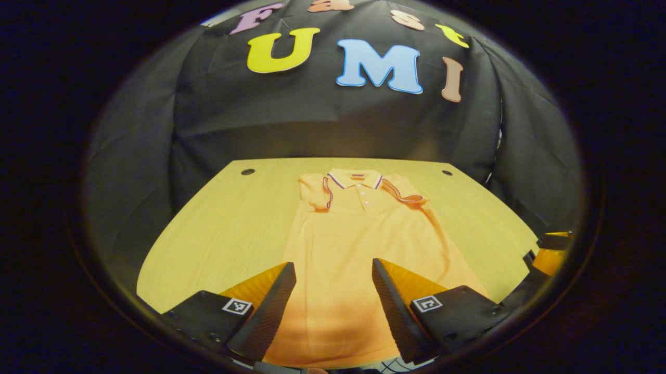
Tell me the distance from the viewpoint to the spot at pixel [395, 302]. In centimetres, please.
7.2 centimetres
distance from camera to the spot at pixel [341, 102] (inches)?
23.7 inches
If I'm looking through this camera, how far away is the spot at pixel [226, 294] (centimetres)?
7.1 centimetres
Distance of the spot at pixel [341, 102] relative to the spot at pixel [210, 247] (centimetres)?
71.4 centimetres
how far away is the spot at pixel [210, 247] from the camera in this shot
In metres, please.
0.254 metres
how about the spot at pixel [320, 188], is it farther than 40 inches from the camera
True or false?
false
